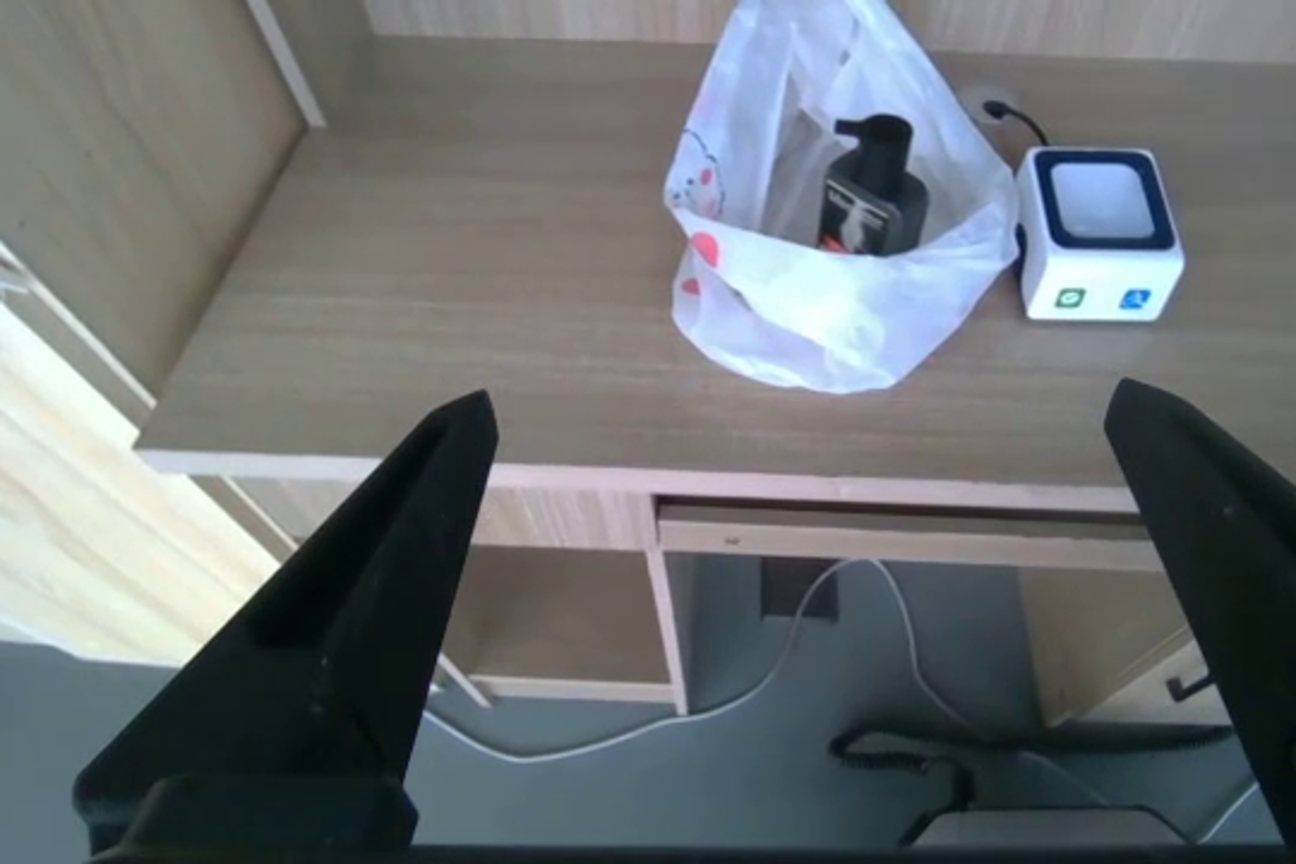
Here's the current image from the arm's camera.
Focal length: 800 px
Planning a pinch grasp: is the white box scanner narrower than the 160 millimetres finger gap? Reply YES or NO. YES
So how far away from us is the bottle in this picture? The bottle sits about 477 millimetres away.
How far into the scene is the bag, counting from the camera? It's roughly 465 millimetres from the lens.
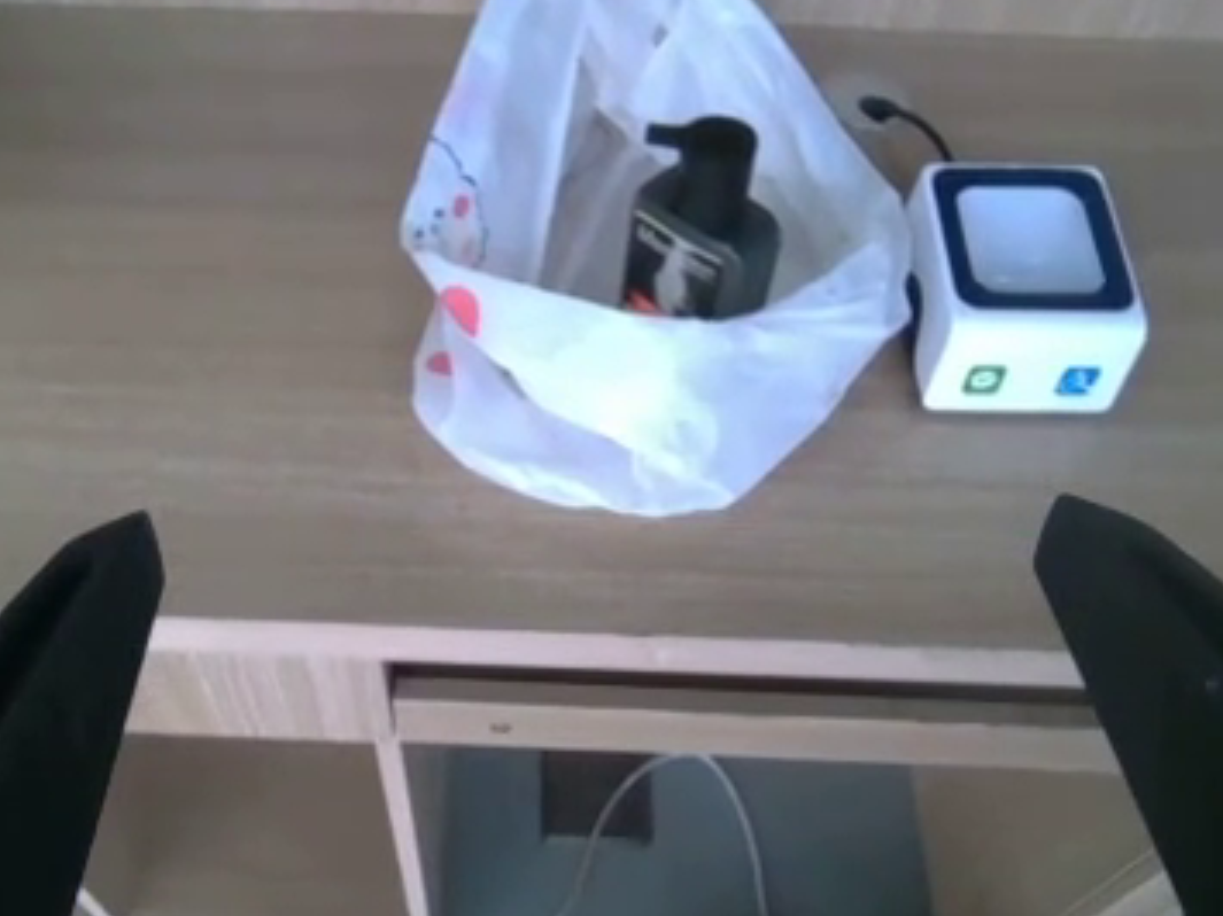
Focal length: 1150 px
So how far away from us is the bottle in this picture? The bottle sits about 477 millimetres away.
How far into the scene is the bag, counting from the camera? It's roughly 465 millimetres from the lens.
